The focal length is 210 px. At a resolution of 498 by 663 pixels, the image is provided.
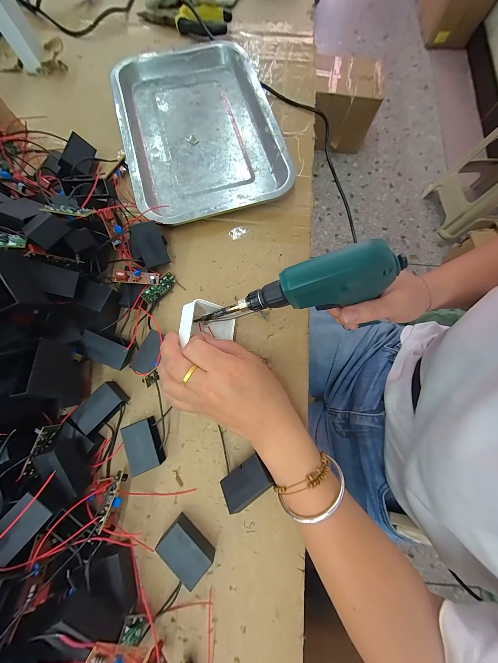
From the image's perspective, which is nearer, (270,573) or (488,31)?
(270,573)

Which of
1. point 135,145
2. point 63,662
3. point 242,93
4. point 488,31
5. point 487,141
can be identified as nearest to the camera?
point 63,662

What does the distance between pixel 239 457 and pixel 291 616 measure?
143 millimetres

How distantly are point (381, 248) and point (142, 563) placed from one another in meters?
0.352

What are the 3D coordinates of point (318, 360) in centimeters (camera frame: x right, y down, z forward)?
(13.8, 5.7, 41.9)

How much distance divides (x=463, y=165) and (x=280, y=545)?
1853 millimetres

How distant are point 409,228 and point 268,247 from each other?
4.629 ft

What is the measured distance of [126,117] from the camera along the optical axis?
0.298 metres

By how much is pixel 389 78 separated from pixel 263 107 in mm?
2100

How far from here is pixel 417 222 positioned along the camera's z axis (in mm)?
1245

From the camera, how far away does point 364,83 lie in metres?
1.108

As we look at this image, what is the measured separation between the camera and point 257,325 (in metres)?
0.254

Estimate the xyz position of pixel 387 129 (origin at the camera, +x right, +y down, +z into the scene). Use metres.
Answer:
(0.942, -1.373, 1.431)

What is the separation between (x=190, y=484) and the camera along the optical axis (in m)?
0.219

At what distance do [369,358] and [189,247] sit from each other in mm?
353

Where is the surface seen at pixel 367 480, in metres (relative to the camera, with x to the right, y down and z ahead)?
(0.176, 0.221, 0.313)

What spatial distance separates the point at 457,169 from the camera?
115.7 cm

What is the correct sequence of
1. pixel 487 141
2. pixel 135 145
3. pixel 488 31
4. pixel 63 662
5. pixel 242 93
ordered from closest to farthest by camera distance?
pixel 63 662 < pixel 135 145 < pixel 242 93 < pixel 487 141 < pixel 488 31

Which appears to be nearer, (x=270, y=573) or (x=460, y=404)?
(x=460, y=404)

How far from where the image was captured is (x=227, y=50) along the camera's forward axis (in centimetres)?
33.4

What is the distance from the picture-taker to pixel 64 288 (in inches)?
8.21

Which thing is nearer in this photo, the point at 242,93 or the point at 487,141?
the point at 242,93

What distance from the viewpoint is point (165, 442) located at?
0.749 feet
